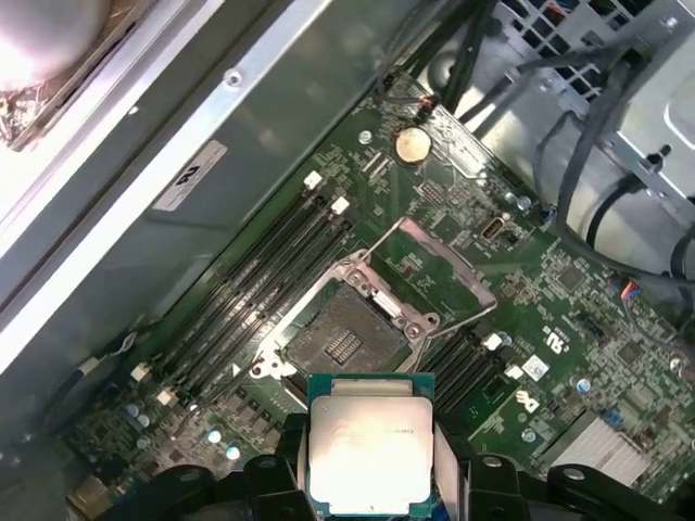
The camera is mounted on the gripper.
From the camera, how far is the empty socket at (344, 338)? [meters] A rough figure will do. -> Roughly 0.26 m
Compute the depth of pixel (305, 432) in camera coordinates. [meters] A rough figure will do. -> Roughly 0.15 m
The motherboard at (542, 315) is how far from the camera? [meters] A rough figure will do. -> Roughly 0.26 m
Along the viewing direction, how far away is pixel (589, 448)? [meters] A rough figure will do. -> Roughly 0.25 m
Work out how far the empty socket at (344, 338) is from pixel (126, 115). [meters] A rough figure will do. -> Roughly 0.18 m
